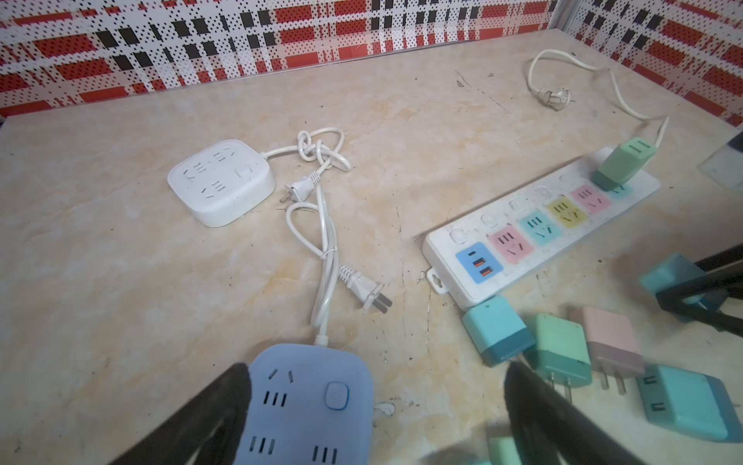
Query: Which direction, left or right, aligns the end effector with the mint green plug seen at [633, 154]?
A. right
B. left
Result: A.
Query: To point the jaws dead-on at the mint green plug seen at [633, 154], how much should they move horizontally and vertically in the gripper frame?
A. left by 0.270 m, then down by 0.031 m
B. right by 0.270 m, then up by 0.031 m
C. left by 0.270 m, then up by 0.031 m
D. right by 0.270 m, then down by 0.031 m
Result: B.
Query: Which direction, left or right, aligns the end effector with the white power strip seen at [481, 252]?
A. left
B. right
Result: B.
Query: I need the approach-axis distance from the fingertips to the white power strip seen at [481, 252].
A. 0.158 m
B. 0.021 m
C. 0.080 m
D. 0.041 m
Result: A.
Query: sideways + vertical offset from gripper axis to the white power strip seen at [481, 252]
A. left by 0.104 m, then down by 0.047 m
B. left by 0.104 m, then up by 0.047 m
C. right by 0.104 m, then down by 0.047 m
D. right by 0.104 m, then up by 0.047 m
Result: C.
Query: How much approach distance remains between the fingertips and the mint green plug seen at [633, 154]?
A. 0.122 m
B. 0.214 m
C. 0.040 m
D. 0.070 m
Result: B.
